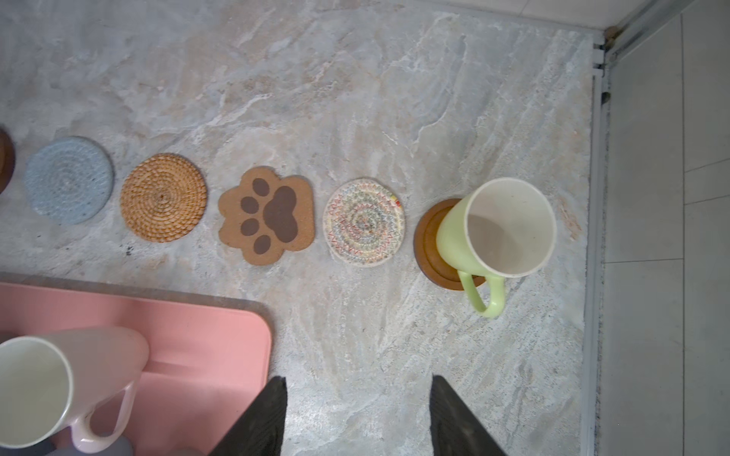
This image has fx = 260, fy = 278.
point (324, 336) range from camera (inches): 12.7
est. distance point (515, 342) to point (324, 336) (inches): 9.6
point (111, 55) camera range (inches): 14.0
